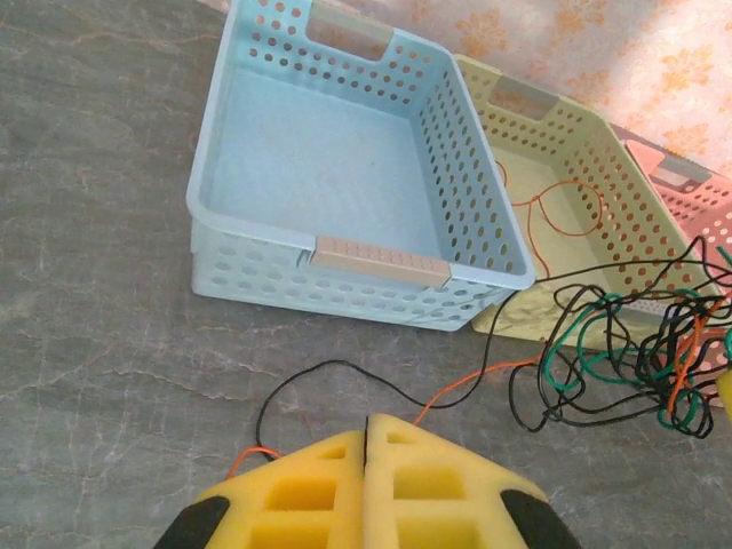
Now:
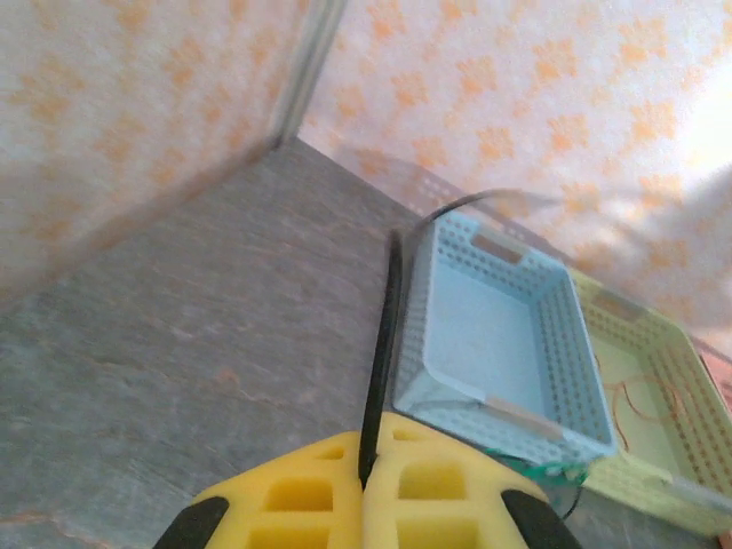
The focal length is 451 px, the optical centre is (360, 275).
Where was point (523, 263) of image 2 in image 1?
[389, 56]
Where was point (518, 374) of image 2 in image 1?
[399, 209]
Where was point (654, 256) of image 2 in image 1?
[562, 16]
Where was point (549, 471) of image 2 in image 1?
[448, 327]
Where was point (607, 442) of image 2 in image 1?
[521, 272]
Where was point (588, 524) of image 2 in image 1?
[507, 380]
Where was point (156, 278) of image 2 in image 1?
out of view
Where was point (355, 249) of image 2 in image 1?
[125, 71]
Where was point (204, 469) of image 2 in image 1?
out of view
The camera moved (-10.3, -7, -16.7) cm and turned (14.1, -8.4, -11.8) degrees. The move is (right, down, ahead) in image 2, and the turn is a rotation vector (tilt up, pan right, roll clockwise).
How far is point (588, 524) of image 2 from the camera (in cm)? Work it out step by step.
Same point in image 1: (507, 380)
Lens distortion: small
With the camera's turn undone = (507, 380) rotated by (-14.1, 8.4, 11.8) degrees = (563, 559)
Parallax in y = 559 - 524 = 35 px
Pixels from centre = 559 - 275 = 284 px
Depth = (focal length * move down - pixels from centre * move ahead) / parallax = (451 * (-7) - 284 * (-16.7)) / 35 = (-3157 - (-4742.8)) / 35 = 1585.8 / 35 = 45.3 cm
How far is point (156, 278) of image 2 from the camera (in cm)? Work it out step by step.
Same point in image 1: out of view, so can't triangulate
Depth ~ 43.8 cm
